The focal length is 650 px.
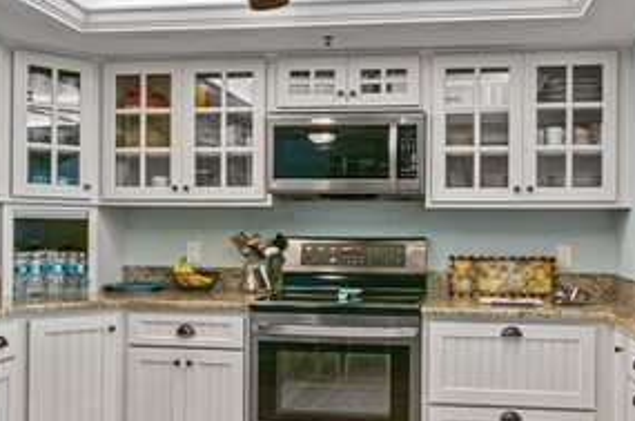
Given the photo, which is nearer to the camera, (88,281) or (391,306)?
(391,306)

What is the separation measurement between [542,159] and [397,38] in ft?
3.06

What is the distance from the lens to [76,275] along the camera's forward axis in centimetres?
353

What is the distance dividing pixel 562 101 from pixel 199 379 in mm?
2182

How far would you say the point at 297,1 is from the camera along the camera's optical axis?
2.80 m

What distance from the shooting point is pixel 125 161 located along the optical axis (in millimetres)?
3522

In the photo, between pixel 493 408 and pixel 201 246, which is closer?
pixel 493 408

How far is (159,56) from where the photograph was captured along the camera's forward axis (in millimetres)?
3433

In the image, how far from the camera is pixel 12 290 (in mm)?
3240

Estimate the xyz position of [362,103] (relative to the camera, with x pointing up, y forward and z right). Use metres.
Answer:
(0.54, 3.25, 0.23)

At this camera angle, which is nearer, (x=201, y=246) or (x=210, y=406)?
(x=210, y=406)

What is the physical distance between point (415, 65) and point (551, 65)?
0.67 m

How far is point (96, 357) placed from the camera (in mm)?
3037

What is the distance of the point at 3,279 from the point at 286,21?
5.91 ft

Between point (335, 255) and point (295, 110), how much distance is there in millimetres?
792

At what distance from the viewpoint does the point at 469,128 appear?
320 centimetres

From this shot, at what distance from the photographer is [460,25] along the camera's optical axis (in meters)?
2.75

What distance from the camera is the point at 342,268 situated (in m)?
3.46

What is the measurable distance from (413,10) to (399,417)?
1756mm

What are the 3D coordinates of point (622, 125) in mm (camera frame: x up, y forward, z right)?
(410, 3038, 1481)

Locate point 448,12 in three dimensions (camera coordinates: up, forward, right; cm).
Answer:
(83, 268, 56)
